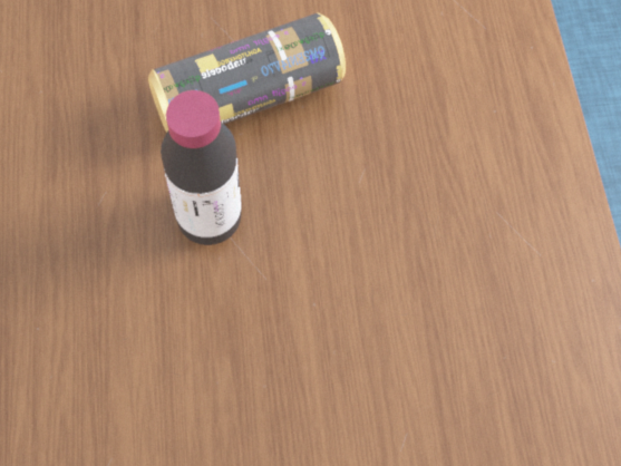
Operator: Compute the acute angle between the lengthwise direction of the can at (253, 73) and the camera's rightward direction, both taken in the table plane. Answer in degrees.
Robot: 23
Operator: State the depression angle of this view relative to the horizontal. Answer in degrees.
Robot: 67
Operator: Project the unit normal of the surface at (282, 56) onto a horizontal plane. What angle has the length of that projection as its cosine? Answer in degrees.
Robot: 70
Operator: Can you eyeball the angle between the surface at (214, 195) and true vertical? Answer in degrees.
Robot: 0
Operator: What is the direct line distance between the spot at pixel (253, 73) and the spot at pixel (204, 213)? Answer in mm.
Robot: 112
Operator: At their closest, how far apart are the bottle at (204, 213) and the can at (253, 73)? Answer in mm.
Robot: 31
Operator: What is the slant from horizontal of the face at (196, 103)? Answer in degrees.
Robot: 0
